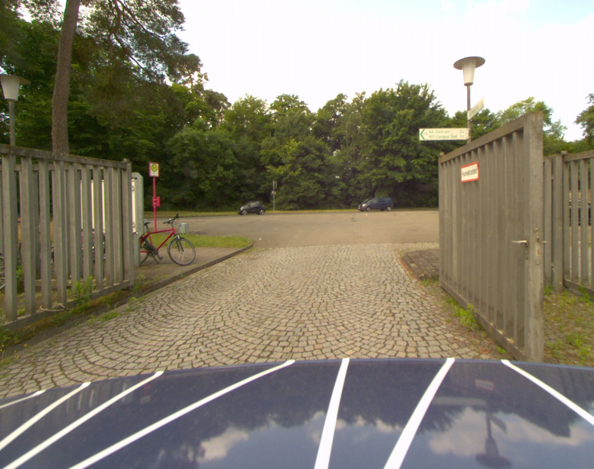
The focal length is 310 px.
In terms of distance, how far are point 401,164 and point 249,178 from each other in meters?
22.4

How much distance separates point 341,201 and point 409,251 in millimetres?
39948

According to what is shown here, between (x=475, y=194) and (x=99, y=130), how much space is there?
3792cm

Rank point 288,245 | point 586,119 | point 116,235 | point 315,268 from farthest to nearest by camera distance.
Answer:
point 586,119 > point 288,245 > point 315,268 > point 116,235

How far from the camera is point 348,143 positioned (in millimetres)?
55597

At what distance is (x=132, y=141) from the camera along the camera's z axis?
108 feet

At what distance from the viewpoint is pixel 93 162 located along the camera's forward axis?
31631 mm

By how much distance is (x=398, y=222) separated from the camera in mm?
20632

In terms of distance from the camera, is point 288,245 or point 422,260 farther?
point 288,245

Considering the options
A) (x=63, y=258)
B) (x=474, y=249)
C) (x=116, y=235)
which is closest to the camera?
(x=474, y=249)

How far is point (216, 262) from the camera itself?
9.22 metres

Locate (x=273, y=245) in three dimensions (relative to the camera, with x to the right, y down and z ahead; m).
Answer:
(-0.83, 0.42, 12.69)

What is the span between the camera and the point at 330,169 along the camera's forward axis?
4714 centimetres

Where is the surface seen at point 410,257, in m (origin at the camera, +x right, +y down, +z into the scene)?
(2.99, 0.61, 7.89)

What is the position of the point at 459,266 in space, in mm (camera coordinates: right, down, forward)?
(2187, 439, 3949)

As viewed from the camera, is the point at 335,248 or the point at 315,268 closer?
the point at 315,268

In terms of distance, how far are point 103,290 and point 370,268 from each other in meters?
5.17

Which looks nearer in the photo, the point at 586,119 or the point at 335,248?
the point at 335,248

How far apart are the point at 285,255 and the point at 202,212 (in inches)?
1239

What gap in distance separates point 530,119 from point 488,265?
6956cm

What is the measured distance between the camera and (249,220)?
1055 inches

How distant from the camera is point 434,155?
40425 mm

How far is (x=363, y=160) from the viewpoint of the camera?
1835 inches
